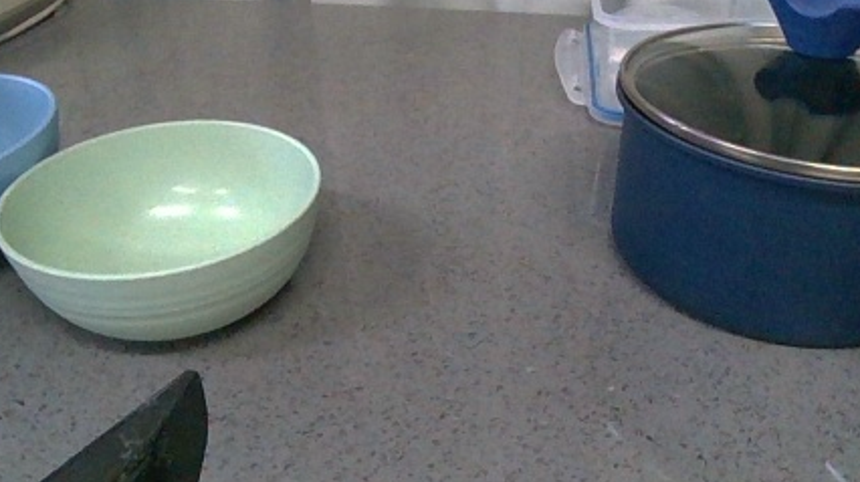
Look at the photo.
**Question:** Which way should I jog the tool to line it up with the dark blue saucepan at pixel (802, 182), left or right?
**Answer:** Right, no doubt.

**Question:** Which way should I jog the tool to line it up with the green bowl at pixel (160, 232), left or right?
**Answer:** Left, no doubt.

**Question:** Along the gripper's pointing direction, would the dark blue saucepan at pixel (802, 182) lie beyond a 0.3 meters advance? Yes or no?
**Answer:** no

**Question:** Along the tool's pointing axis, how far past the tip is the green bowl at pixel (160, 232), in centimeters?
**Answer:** Roughly 26.9 centimeters.

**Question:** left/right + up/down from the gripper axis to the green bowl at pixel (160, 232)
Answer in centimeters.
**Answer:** Aligning the claw with the green bowl at pixel (160, 232) in the gripper frame takes 15.7 centimeters to the left and 14.1 centimeters down.

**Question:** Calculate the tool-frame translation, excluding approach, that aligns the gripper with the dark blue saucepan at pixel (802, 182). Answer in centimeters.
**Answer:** Move 12.2 centimeters to the right and 7.1 centimeters down.

